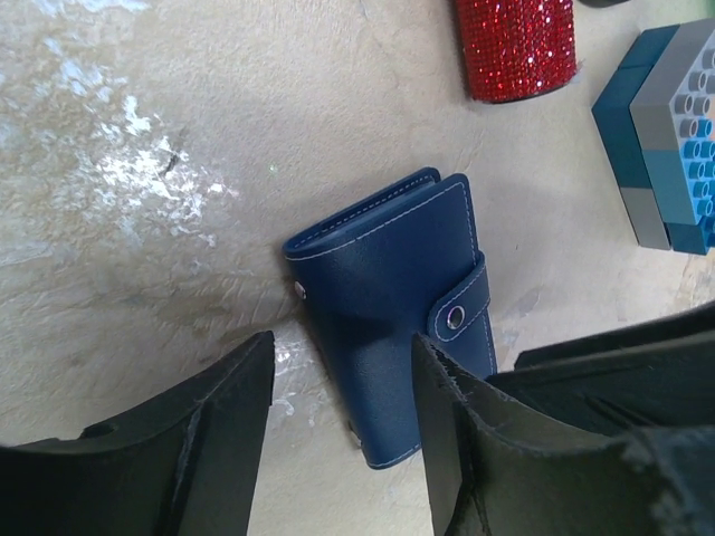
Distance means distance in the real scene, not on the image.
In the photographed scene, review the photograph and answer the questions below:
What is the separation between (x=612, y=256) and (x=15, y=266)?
1.027 feet

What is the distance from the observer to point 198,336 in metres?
0.137

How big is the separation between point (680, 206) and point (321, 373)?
0.780 ft

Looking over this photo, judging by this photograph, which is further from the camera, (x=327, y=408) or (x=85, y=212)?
(x=327, y=408)

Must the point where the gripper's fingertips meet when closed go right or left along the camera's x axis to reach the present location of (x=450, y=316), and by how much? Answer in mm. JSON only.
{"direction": "right", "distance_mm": 42}

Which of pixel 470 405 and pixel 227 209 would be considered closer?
pixel 470 405

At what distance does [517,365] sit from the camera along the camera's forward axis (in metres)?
0.191

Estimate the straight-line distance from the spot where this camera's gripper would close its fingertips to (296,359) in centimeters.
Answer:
2.2

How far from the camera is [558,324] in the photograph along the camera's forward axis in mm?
267

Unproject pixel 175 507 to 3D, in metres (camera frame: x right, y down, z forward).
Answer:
(-0.030, 0.037, 0.068)

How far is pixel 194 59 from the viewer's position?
0.120 m

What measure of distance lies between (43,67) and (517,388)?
6.05 inches

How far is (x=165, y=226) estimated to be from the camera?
125 millimetres

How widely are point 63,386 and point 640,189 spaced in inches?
11.95

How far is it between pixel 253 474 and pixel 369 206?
95 millimetres

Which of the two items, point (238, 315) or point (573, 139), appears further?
point (573, 139)

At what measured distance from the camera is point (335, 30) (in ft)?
0.466

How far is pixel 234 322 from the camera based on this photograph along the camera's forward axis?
0.469 feet

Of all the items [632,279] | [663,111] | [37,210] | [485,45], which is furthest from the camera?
[632,279]

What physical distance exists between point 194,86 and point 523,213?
16.5 centimetres

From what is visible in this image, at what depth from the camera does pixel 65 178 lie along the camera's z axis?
0.356ft

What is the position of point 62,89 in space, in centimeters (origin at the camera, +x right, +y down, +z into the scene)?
(-7.3, -4.4, 10.4)

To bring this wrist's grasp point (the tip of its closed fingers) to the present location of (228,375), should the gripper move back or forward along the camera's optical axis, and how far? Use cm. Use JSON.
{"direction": "back", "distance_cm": 4.6}

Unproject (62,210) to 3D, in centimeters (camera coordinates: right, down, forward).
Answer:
(-7.7, -1.6, 10.9)

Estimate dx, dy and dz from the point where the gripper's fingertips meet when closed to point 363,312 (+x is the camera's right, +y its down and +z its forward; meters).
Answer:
(0.008, -0.010, 0.003)

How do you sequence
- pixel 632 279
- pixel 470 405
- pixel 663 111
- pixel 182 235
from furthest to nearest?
pixel 632 279, pixel 663 111, pixel 182 235, pixel 470 405

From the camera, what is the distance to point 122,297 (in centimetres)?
12.2
